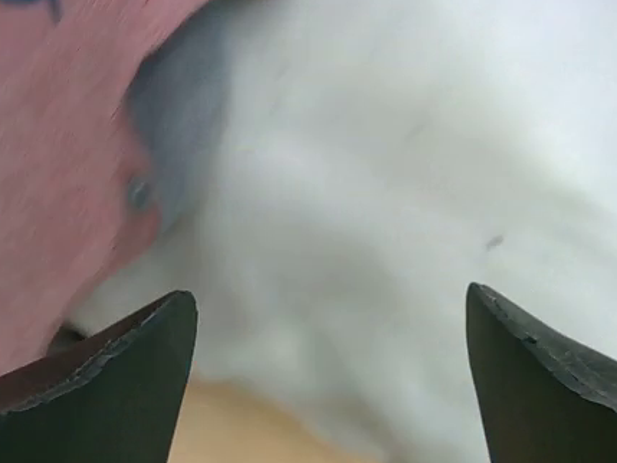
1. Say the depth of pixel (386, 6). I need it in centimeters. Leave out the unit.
20.4
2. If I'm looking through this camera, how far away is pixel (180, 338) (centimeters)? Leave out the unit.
13.8
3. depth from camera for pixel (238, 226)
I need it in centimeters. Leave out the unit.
21.4
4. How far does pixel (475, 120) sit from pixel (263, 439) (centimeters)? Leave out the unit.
21.6
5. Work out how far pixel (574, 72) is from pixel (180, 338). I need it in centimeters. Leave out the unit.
15.9
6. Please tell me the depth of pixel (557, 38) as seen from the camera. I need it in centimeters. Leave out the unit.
19.7
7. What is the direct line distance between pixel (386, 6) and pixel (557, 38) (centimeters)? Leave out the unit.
6.3
